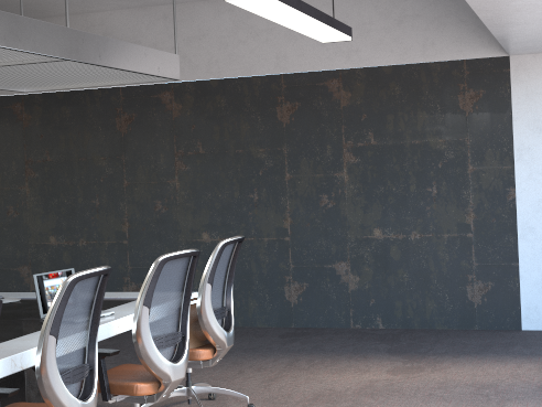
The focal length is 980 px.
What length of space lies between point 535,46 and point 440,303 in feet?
8.44

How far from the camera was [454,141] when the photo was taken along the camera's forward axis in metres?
9.26

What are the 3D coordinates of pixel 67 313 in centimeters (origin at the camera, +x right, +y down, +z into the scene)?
(-94, 51, 453)

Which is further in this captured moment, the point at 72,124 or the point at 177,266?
the point at 72,124

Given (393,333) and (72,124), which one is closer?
(393,333)

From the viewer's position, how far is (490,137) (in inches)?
360

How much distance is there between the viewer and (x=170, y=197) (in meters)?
10.2

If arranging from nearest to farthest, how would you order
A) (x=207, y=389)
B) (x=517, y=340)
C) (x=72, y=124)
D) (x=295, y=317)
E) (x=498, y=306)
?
(x=207, y=389), (x=517, y=340), (x=498, y=306), (x=295, y=317), (x=72, y=124)

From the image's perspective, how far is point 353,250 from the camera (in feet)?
31.5

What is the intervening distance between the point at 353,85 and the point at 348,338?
7.98 ft

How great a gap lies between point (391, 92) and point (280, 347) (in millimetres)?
2678

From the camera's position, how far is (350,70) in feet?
31.3

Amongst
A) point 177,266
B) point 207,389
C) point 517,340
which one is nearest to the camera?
point 177,266

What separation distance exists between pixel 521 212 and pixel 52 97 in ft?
16.6

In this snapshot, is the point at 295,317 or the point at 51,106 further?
the point at 51,106

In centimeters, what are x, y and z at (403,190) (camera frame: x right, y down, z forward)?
(128, -13, 943)

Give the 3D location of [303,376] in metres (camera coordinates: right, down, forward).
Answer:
(0.25, 1.31, 7.49)

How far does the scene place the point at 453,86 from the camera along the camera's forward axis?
9237 mm

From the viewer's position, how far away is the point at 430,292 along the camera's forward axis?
940 centimetres

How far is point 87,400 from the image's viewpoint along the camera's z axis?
4561 millimetres

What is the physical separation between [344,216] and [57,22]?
3.79m

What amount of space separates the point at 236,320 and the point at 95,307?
536 cm

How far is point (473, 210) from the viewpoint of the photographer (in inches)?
364
